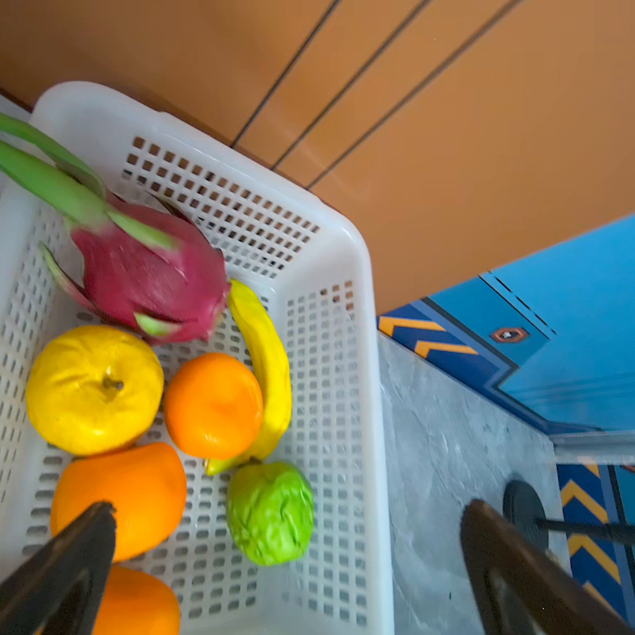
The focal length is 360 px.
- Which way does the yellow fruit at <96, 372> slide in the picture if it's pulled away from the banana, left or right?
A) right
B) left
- B
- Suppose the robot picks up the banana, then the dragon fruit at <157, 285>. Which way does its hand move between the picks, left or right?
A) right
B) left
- B
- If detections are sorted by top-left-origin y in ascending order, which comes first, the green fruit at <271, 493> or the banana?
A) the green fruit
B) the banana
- B
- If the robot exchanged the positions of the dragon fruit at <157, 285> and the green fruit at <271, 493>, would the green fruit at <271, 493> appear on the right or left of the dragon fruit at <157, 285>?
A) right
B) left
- B
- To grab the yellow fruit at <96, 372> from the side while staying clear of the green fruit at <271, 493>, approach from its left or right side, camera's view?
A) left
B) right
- A
